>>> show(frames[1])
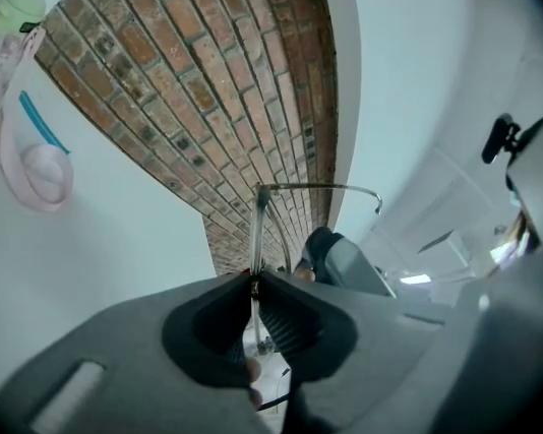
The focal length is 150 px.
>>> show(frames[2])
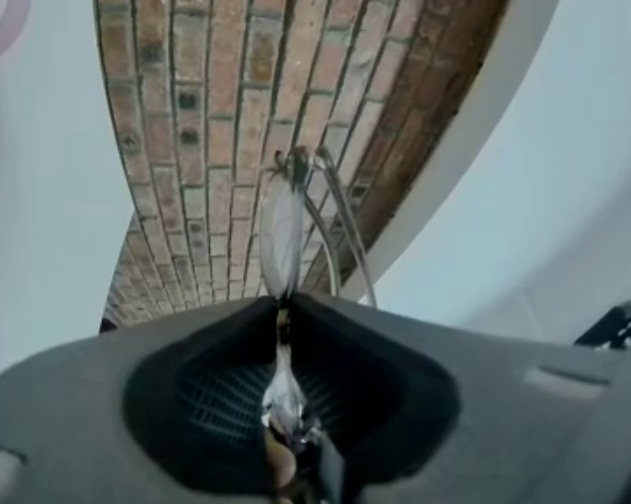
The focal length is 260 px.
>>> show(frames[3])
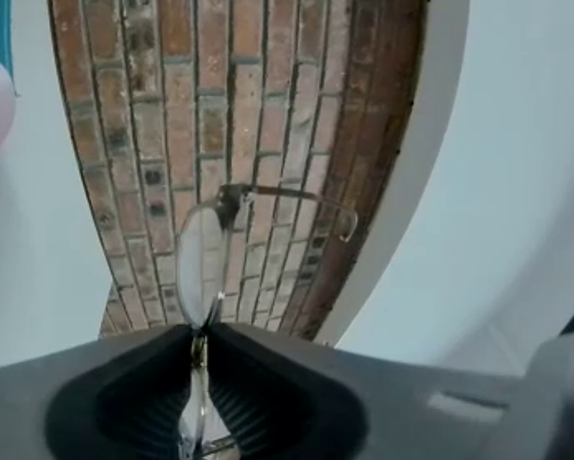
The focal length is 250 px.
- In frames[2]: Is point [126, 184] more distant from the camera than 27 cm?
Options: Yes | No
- Yes
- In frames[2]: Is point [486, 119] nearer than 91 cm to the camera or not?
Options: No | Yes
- Yes
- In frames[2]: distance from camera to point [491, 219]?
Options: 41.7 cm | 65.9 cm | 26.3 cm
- 65.9 cm
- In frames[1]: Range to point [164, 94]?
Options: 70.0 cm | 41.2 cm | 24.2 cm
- 24.2 cm
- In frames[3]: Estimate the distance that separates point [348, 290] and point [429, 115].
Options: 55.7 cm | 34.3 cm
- 55.7 cm
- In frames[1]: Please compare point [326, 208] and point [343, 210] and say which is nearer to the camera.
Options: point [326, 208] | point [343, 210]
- point [343, 210]
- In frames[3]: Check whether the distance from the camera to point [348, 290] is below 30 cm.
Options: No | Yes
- No
